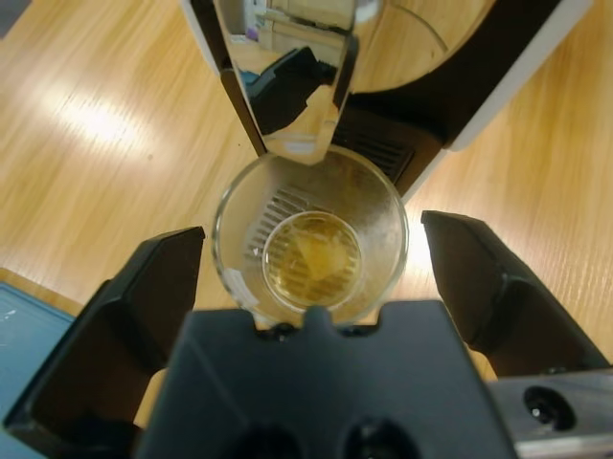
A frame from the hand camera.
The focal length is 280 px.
How much distance lies between the point at (41, 60) and the point at (476, 52), point to point? I need it in centimetres. Round it. Digits only. 37
depth of the point at (476, 52)
I need it in centimetres. Round it. Digits only. 7
Guess how far the point at (84, 155) is from the lens. I need it in centimetres. Round it. Digits only. 23
